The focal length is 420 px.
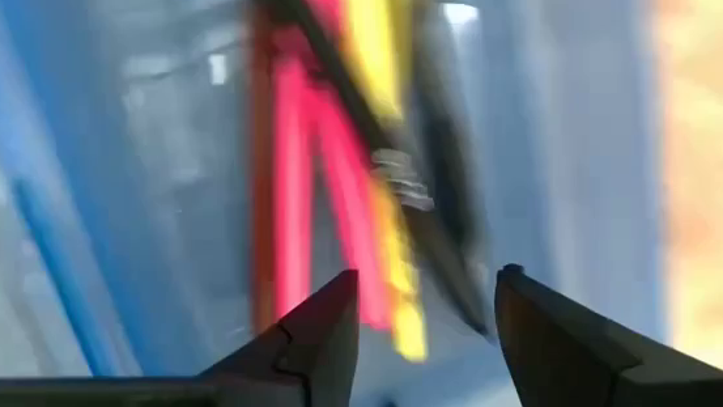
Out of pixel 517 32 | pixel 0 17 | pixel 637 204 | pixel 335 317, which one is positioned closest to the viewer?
pixel 335 317

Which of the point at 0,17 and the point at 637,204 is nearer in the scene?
the point at 0,17

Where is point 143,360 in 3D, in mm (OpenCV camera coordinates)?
(-61, 44, 120)

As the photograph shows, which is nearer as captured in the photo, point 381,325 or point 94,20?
point 94,20

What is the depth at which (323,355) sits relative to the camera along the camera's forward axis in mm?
69

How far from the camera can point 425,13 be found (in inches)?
4.69

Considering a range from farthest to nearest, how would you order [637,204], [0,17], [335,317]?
[637,204], [0,17], [335,317]

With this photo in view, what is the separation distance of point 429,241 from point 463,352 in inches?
1.71

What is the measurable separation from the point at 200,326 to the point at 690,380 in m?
0.113

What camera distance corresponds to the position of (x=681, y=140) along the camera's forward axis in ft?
0.488

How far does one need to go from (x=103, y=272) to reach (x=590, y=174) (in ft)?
0.497

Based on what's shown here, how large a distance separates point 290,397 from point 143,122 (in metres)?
0.086

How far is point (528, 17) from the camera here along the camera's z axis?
128 mm

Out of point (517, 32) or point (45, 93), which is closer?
point (45, 93)

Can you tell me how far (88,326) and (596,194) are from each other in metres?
0.161

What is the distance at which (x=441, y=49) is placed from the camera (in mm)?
122

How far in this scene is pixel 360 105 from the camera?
11.2 cm

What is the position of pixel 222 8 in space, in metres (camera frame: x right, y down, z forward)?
(-0.035, -0.050, 0.110)

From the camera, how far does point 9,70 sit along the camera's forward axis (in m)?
0.103

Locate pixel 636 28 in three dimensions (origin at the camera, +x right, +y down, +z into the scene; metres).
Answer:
(0.092, -0.059, 0.137)

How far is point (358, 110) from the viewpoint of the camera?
113mm

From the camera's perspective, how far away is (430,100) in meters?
0.123

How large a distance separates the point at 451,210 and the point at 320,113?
4.9 centimetres
